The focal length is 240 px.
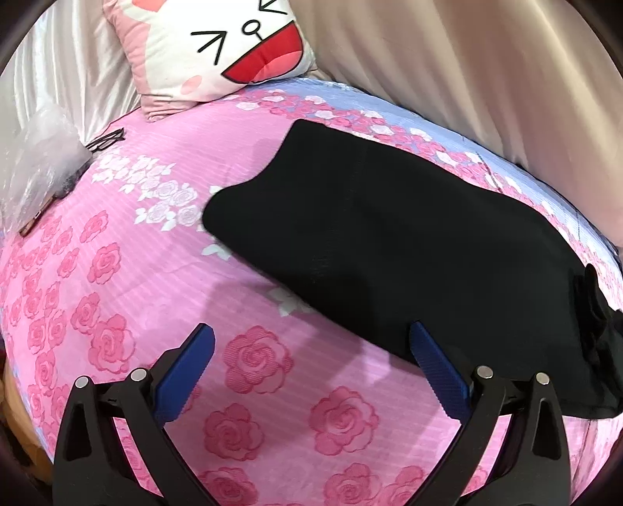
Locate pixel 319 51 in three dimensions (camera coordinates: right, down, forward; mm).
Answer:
(19, -432, 373)

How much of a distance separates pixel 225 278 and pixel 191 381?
0.072 metres

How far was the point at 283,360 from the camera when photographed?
0.386 feet

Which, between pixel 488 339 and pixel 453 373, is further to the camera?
pixel 488 339

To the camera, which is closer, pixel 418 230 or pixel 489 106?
pixel 418 230

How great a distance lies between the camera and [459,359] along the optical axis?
72 millimetres

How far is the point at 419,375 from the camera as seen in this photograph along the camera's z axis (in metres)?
0.117

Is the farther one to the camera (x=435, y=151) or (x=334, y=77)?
(x=334, y=77)

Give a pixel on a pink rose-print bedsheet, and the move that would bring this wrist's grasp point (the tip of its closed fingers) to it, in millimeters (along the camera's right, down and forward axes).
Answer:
(136, 233), offset (-138, -51, 22)

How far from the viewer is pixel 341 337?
0.422 feet

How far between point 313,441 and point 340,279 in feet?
0.295

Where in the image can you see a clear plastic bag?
(39, 167)

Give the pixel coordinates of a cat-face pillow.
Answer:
(226, 50)

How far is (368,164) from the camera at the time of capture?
7.22 inches

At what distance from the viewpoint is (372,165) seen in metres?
0.183

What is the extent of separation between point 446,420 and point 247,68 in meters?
0.525

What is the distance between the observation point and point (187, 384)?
7.7 centimetres

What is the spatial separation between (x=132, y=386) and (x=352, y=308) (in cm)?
11.1

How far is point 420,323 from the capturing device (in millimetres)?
105

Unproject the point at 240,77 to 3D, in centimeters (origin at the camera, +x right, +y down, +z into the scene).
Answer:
(-12.7, -32.2, 33.2)
